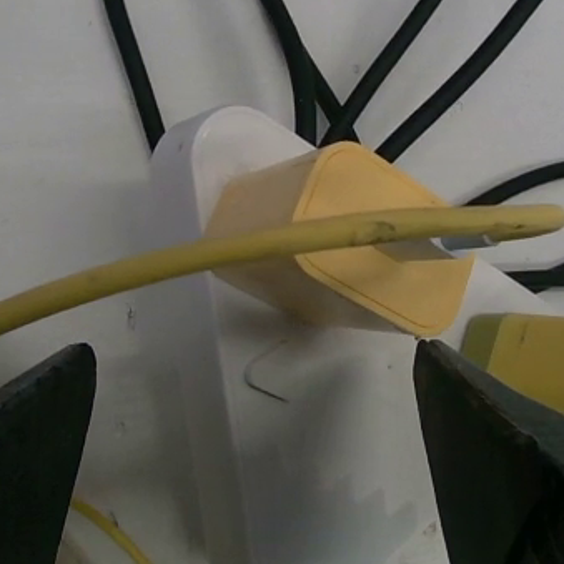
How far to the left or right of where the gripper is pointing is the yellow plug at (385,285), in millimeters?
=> right: 26 mm
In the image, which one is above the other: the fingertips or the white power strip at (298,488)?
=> the fingertips
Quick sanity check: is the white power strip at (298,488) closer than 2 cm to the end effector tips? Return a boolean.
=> false
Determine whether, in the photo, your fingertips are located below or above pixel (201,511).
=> above
